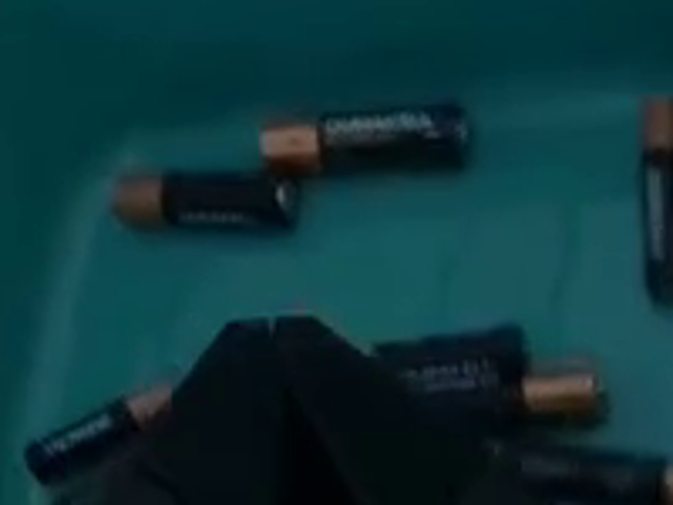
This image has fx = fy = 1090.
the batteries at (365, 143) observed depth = 26cm
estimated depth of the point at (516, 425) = 23cm
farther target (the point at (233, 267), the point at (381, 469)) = The point at (233, 267)
